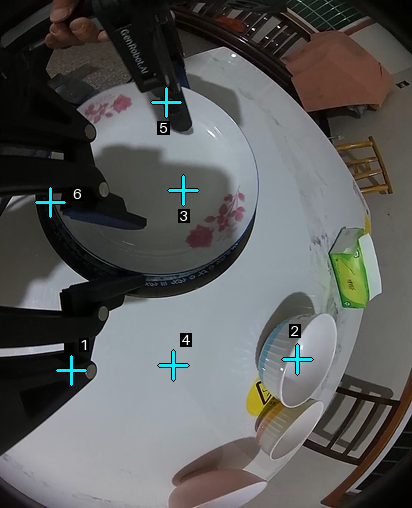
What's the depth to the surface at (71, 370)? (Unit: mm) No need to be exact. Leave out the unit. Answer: 52
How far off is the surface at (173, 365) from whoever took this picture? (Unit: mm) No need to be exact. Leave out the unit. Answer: 162
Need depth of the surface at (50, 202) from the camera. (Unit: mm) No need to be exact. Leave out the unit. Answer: 98
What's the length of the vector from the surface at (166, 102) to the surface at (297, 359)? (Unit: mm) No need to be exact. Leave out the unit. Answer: 327
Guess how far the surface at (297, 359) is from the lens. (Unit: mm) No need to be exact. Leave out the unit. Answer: 209
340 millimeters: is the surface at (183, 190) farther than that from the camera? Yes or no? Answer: no
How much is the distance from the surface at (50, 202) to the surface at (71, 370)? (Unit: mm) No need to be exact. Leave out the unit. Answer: 100
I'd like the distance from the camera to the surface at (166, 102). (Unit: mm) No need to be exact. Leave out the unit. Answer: 123
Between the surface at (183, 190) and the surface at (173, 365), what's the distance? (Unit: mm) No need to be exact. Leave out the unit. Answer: 164
